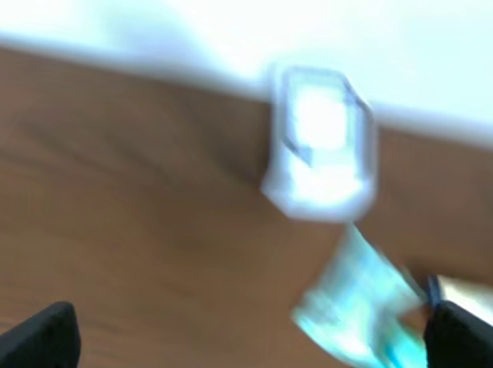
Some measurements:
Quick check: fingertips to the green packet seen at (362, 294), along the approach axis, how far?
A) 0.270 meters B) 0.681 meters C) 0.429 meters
A
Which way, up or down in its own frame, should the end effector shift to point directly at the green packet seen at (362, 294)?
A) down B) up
A
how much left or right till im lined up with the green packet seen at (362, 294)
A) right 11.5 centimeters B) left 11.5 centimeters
A
